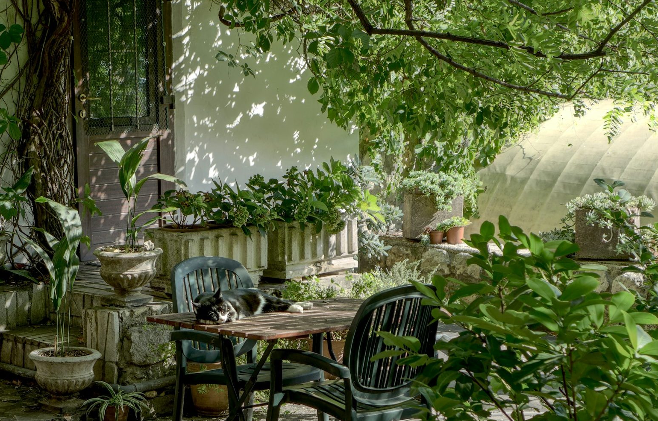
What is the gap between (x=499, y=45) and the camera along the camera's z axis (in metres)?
3.89

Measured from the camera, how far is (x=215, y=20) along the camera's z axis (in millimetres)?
7326

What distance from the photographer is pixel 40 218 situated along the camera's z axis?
602cm

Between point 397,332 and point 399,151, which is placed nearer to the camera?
point 397,332

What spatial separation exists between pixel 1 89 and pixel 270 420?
149 inches

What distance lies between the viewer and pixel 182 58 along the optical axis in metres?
7.12

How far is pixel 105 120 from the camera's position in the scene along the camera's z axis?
6589mm

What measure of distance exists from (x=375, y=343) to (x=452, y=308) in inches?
83.4

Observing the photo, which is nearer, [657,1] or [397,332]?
[397,332]

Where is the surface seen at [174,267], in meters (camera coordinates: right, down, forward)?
(-0.86, 0.32, 4.29)

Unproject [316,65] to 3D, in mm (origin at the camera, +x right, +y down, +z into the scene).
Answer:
(-79, -944, 5055)

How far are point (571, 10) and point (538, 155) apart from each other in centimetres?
634

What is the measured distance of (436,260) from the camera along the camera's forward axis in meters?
9.15

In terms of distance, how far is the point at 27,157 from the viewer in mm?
5902

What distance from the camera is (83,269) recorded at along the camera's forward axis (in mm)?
6589

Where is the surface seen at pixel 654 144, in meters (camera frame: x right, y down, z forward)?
(4.00, -0.82, 9.50)

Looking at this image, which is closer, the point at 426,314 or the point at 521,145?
the point at 426,314

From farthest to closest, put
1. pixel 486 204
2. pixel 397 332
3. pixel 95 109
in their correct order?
pixel 486 204
pixel 95 109
pixel 397 332

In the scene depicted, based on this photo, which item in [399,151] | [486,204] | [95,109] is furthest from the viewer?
[486,204]

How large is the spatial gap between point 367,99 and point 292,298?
66.3 inches

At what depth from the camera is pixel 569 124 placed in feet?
34.9

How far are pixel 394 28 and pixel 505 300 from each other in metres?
4.29

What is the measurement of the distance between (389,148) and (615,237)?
8.76 feet
